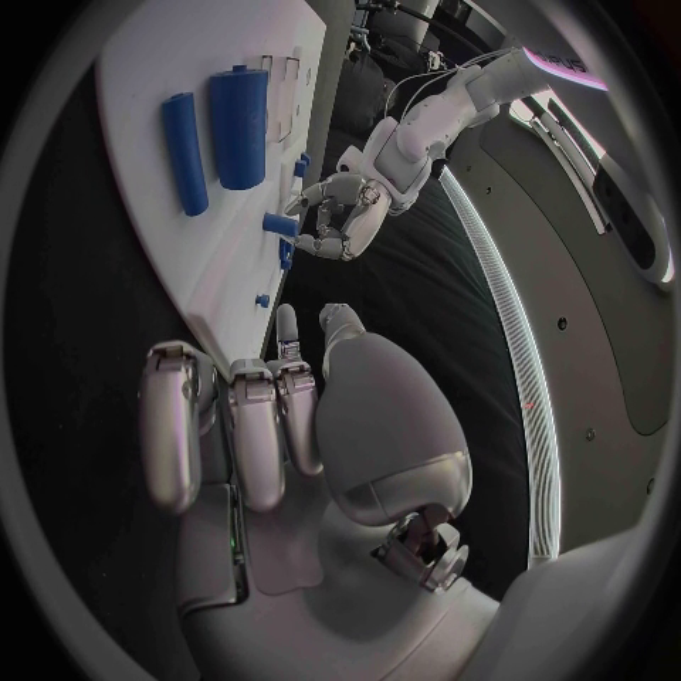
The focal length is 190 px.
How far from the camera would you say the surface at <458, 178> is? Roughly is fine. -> Looks like 2.40 meters.
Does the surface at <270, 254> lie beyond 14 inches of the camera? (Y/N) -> N
